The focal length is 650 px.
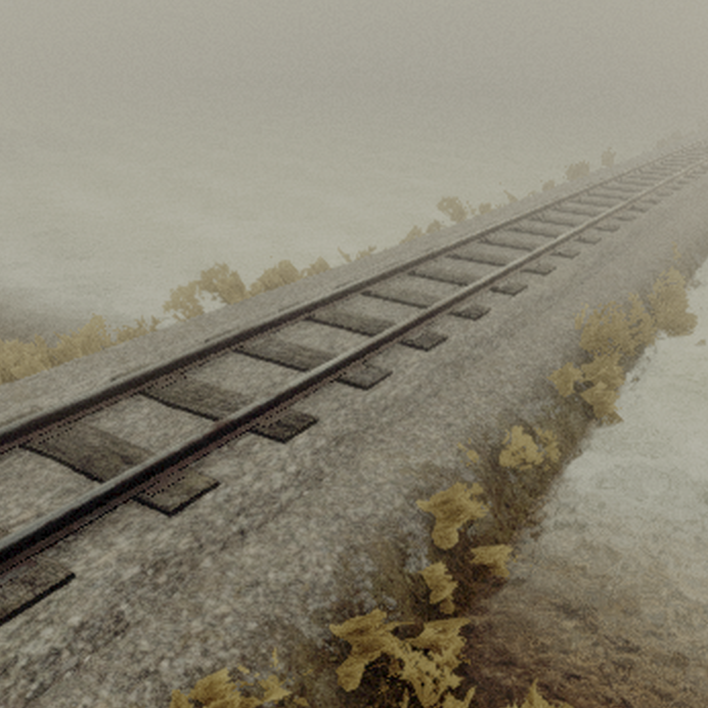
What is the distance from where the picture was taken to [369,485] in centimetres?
597

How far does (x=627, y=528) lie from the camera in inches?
246

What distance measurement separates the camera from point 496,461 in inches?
262

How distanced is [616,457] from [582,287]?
467 cm

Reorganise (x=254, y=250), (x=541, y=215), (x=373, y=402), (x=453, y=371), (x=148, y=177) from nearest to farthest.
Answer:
(x=373, y=402), (x=453, y=371), (x=541, y=215), (x=254, y=250), (x=148, y=177)

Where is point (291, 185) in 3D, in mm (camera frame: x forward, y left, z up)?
(26854, 2246, 6307)

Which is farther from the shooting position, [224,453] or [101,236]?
[101,236]

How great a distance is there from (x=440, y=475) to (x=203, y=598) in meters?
2.53

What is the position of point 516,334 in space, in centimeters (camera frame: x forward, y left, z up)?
(946, -239, 26)

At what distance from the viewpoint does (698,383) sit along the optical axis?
9.85 metres

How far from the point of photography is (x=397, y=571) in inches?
202

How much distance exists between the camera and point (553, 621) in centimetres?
507

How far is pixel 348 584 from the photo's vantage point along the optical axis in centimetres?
489

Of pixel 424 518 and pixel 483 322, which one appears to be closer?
pixel 424 518

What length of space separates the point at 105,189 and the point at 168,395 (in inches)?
746

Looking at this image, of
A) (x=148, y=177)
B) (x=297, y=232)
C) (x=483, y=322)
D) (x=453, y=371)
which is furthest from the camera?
(x=148, y=177)

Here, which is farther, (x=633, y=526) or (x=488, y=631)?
(x=633, y=526)

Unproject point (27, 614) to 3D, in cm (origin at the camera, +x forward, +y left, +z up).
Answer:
(440, 216, -175)

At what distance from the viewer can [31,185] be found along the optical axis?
24.3 meters

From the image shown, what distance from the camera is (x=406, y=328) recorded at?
8860 mm

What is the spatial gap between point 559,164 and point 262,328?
29642 mm

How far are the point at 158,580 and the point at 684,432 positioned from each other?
6839mm
